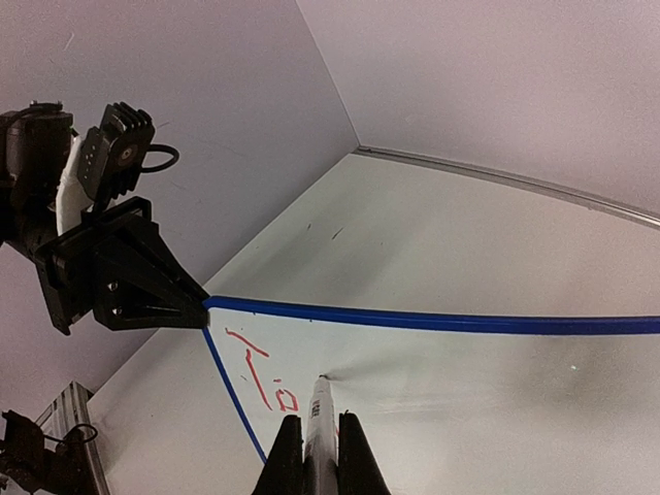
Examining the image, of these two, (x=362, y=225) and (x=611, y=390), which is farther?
(x=362, y=225)

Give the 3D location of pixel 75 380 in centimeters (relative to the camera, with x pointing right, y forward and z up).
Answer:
(-44.3, 50.4, -23.5)

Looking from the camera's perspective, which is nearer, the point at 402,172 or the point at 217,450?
the point at 217,450

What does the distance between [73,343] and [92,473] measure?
223 mm

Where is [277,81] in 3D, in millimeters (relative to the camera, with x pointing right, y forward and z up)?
(-80, 594, 304)

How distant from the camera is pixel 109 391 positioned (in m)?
0.501

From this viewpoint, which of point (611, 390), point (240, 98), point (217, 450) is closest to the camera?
point (611, 390)

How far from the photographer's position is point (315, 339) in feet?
0.550

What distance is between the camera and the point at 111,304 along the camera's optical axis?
19.9 centimetres

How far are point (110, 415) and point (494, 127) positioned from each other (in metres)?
0.750

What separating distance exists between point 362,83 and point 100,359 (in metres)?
0.695

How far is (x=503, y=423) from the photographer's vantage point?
5.67 inches

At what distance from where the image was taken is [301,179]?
2.262ft

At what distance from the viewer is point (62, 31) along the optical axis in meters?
0.347

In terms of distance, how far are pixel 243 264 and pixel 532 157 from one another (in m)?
0.494

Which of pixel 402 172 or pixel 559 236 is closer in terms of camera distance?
pixel 559 236

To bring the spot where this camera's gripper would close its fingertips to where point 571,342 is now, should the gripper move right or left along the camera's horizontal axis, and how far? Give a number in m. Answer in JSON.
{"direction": "right", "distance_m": 0.091}

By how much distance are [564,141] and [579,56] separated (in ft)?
0.416

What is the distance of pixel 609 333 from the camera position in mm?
97

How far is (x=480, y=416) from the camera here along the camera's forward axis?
0.494 ft

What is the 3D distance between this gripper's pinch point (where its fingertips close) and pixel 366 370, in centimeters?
7.4

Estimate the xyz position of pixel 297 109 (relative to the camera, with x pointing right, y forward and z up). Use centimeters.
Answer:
(-4.6, 63.5, 26.4)

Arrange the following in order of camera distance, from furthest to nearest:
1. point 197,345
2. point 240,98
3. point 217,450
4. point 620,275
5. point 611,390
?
point 240,98 → point 197,345 → point 217,450 → point 620,275 → point 611,390

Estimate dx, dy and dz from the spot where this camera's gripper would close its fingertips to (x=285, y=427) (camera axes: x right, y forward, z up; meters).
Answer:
(-0.012, -0.010, 0.005)

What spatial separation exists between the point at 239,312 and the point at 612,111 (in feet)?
1.507

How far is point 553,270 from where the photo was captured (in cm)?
34.2

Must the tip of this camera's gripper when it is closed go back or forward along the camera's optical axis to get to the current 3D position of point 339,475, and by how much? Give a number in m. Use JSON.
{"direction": "back", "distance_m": 0.025}
